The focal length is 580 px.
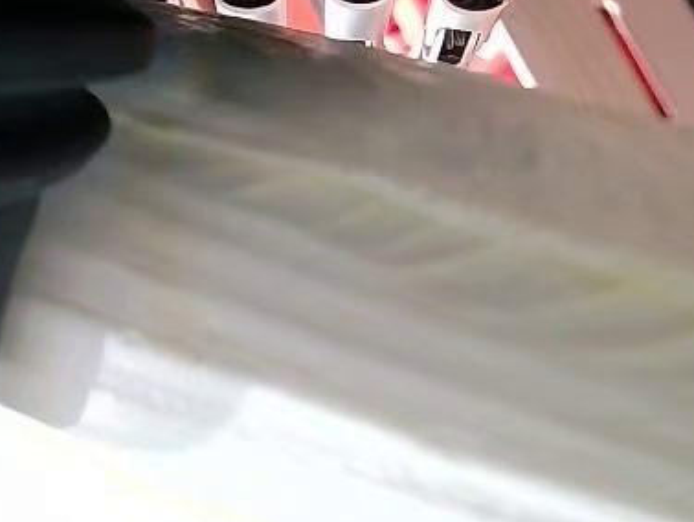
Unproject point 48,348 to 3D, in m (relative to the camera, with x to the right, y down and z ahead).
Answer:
(-0.041, 0.012, 0.078)

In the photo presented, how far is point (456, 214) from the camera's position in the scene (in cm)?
7.8

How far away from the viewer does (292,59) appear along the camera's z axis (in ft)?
0.28

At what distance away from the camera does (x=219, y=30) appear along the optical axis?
0.09 m

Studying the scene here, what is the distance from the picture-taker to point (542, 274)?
0.08 meters

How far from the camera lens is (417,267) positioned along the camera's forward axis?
76 millimetres

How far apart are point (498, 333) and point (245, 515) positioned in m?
0.05

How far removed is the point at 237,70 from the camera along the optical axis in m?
0.08

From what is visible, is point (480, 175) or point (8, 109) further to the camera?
point (480, 175)

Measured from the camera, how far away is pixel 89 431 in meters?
0.08

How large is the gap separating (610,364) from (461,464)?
0.079 feet

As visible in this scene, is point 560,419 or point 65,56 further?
point 560,419

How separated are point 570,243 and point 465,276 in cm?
1.5

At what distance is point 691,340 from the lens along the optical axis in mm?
78

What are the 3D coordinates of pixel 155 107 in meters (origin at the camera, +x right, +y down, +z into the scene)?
(-0.026, -0.021, 0.078)

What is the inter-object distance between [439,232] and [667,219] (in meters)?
0.03

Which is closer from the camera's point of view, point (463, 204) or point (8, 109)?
point (8, 109)

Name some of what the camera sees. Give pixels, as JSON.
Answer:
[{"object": "ribbed white stalk", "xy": [485, 357]}]
